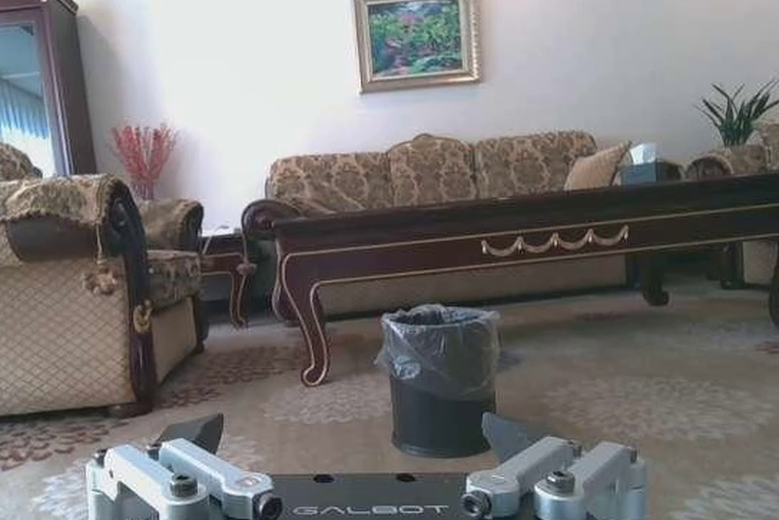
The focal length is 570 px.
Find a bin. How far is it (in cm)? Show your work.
Location: (438, 381)
Edges: (390, 381), (494, 381)
Apparent span = 494 − 390 = 104 px
Actual span ≈ 20.3 cm
Depth = focal length × actual span ÷ apparent span = 570 × 20.3 ÷ 104 = 111.3 cm
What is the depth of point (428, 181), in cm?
344.6
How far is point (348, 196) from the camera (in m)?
3.10
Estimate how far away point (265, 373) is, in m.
1.96
